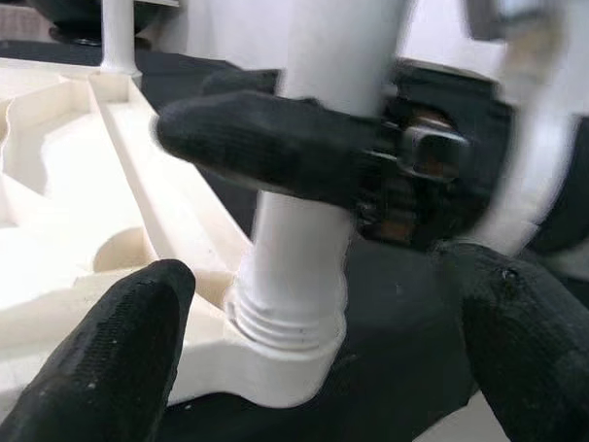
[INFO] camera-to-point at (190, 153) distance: 9.6 centimeters
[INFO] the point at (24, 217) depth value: 19.0 centimeters
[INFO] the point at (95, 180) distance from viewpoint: 24.2 centimeters
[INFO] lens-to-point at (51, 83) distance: 36.2 centimeters
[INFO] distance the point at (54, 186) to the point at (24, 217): 4.4 centimeters
